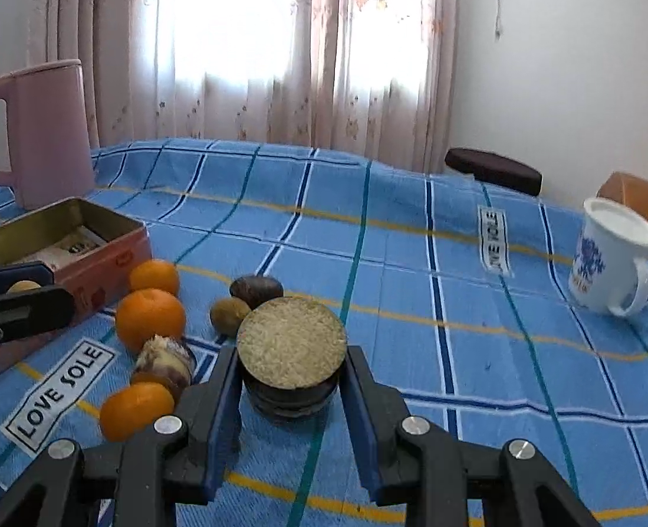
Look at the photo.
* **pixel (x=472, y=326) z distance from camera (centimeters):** 26.9
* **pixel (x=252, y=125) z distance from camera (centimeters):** 132.9
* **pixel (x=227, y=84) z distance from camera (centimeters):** 120.3
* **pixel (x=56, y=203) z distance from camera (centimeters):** 30.4
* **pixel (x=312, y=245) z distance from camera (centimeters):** 36.7
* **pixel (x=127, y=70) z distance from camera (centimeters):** 88.7
